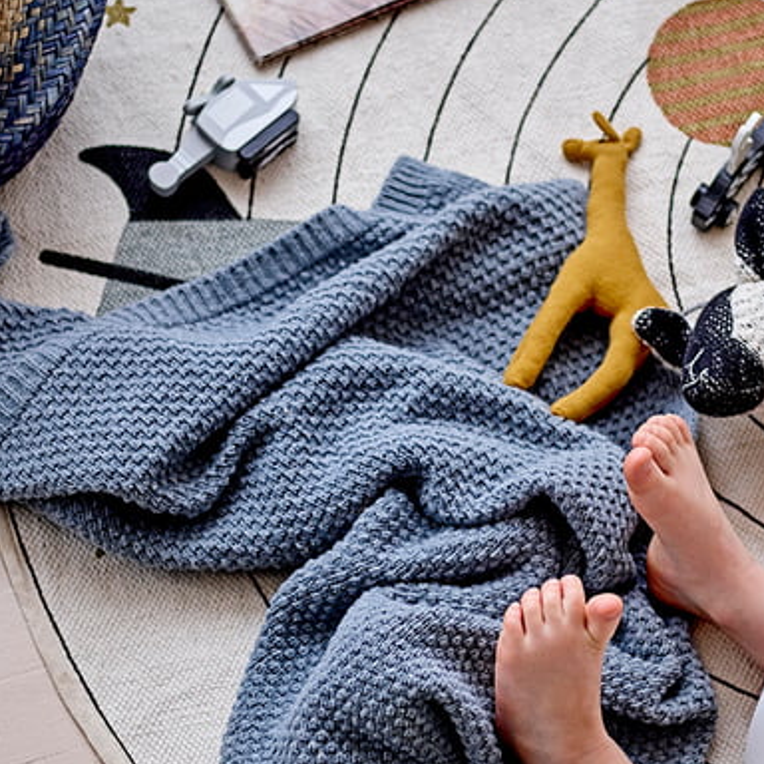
the blue knitted blanket near <313, 488> distance to camera: 160cm
the yellow giraffe plush toy near <595, 281> depth value: 164cm
